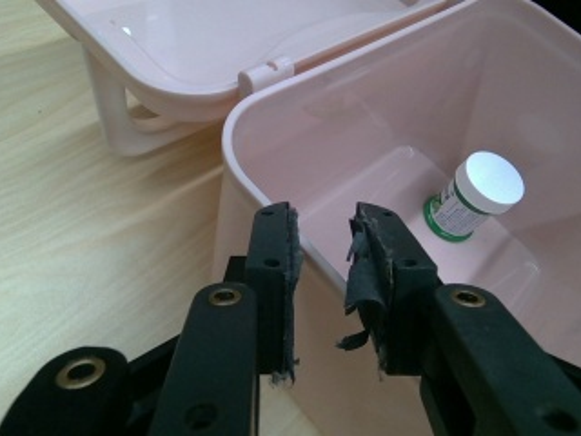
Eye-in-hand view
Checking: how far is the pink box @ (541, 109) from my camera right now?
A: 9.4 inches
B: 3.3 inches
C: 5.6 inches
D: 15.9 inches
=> A
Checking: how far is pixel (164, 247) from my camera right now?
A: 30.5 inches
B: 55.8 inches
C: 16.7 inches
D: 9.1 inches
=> D
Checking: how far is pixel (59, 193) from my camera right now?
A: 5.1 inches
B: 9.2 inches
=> B
